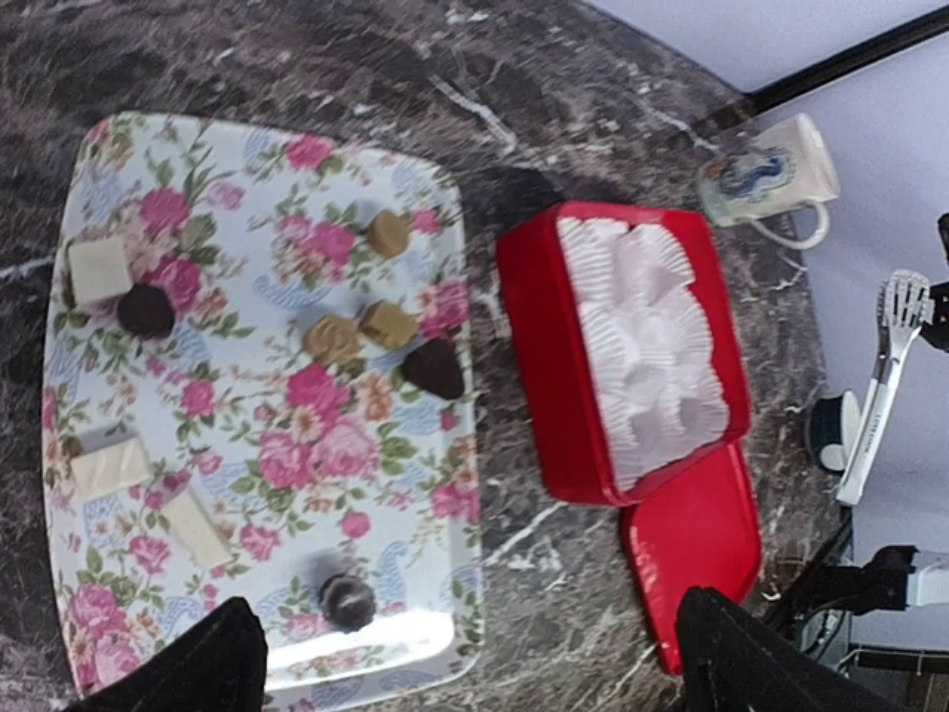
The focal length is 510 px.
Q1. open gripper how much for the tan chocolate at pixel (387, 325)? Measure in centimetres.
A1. Somewhere near 2.6 centimetres.

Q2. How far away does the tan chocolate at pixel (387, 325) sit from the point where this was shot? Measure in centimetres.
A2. The tan chocolate at pixel (387, 325) sits about 25.0 centimetres away.

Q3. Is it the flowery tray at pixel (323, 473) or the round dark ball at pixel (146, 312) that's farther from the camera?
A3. It would be the flowery tray.

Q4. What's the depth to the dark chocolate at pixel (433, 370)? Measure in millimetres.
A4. Around 260 millimetres.

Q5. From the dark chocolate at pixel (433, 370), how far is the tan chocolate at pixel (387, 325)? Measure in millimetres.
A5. It's about 33 millimetres.

